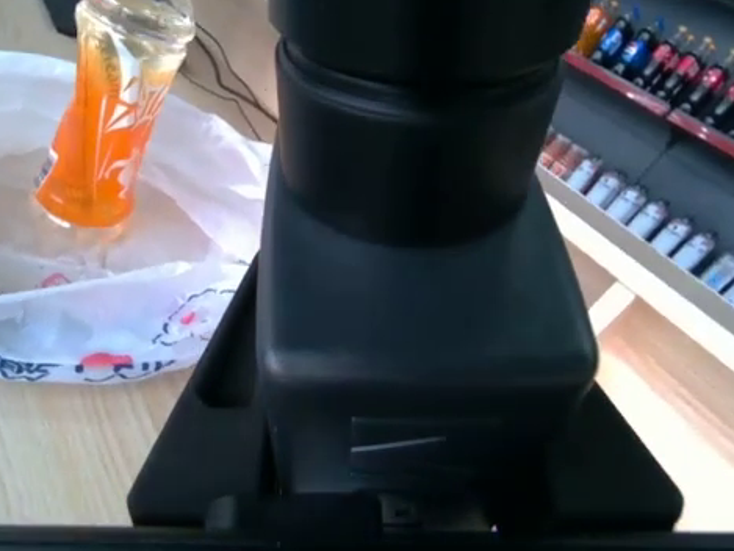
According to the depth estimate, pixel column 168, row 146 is 411mm from the camera.
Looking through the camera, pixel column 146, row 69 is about 294mm away.
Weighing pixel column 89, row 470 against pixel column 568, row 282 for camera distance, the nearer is pixel column 568, row 282.
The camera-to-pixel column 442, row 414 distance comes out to 64mm.
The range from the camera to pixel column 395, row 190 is 65mm.
